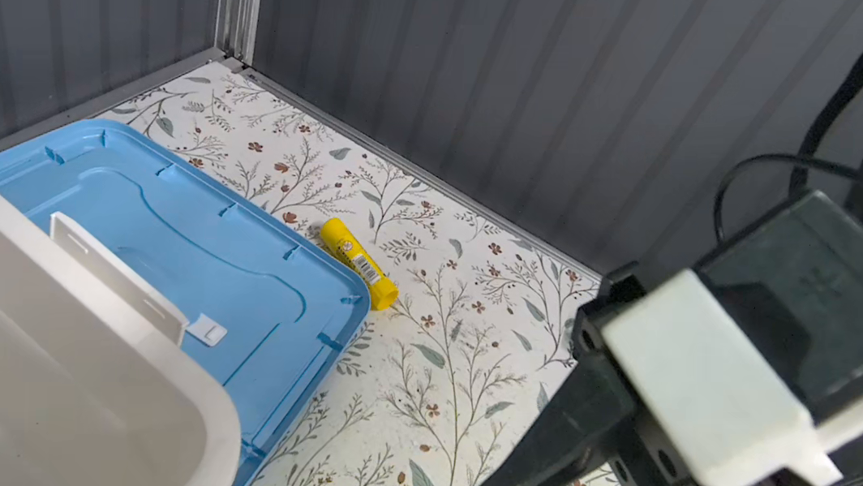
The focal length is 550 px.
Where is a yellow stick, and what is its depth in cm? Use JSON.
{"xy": [357, 266], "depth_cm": 50.9}
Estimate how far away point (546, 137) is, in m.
0.67
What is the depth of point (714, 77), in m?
0.56
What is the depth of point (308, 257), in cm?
51.7
